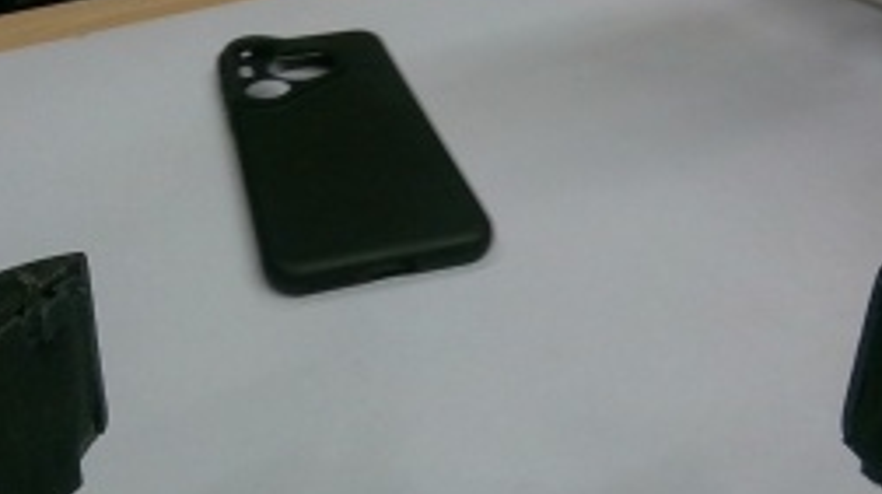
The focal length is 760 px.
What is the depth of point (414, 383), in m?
0.215
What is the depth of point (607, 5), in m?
0.407
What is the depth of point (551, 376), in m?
0.217
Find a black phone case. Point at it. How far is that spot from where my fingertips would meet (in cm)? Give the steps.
Where the fingertips would meet: at (467, 310), depth ≈ 11.4 cm
Black phone case: at (369, 215), depth ≈ 25.6 cm
Ahead = object depth - fingertip depth = 25.6 - 11.4 = 14.2 cm
Right of the fingertips ≈ -2.1 cm
Down from the fingertips ≈ -2.3 cm
Straight-line distance = √(ahead² + right² + down²) = √(14.2² + (-2.1)² + (-2.3)²) = 14.5 cm
